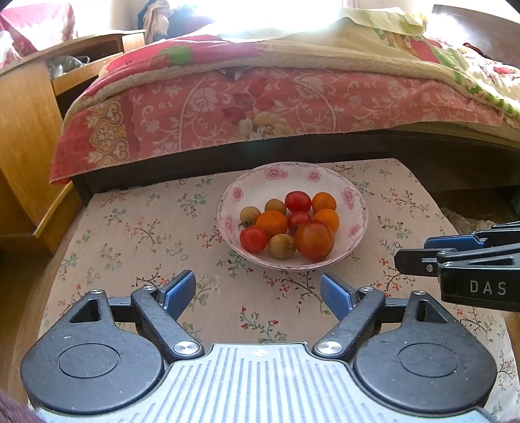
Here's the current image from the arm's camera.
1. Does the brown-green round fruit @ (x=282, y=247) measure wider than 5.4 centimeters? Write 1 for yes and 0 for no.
0
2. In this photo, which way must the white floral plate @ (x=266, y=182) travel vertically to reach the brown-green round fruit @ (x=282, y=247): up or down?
Down
